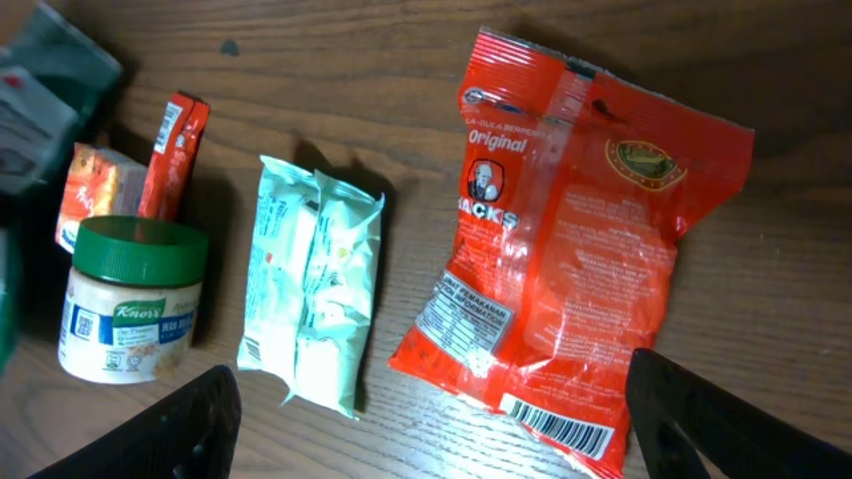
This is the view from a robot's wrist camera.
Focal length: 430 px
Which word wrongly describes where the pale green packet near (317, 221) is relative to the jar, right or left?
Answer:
Left
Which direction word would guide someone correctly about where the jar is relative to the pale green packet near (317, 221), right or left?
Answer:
Left
